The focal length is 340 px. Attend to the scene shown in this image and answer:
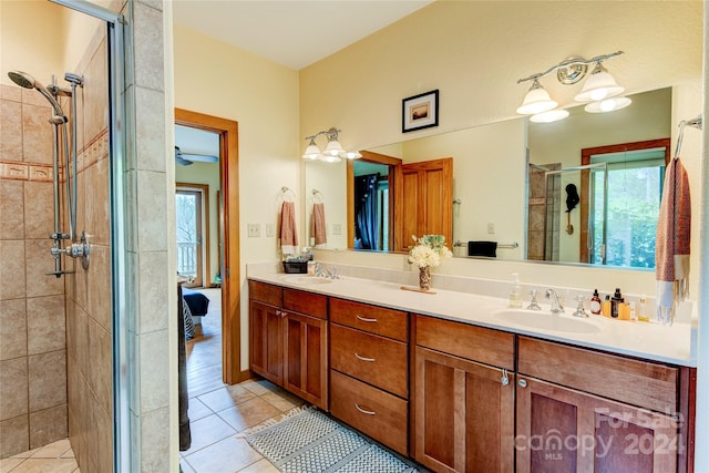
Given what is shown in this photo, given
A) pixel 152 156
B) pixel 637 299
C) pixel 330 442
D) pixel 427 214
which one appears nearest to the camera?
pixel 152 156

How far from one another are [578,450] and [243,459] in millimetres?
1627

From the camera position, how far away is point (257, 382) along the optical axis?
2.82 meters

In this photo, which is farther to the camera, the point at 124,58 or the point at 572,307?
the point at 572,307

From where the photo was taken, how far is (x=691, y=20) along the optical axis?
4.64ft

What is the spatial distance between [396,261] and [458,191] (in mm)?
703

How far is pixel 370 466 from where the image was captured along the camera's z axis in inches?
71.2

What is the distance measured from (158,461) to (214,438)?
1186 mm

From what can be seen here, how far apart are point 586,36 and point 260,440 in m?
2.80

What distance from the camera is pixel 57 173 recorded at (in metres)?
1.89

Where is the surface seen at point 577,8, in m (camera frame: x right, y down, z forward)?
(1.10, -1.13, 1.68)

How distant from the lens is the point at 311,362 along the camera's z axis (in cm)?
229

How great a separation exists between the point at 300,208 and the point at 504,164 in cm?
186

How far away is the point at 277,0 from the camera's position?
222 cm

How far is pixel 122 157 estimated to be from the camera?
103 cm

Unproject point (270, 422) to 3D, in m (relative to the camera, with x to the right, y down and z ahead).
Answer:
(-0.55, 1.22, 2.22)

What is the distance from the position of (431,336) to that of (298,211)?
1950 millimetres

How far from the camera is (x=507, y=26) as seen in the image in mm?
1919

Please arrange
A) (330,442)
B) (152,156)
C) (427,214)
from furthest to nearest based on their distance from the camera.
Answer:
(427,214) → (330,442) → (152,156)

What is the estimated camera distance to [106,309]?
1161 millimetres

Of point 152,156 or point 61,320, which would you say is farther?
point 61,320

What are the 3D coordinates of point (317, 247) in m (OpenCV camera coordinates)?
(-0.35, 0.10, 3.18)

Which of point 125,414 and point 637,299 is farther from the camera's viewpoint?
point 637,299
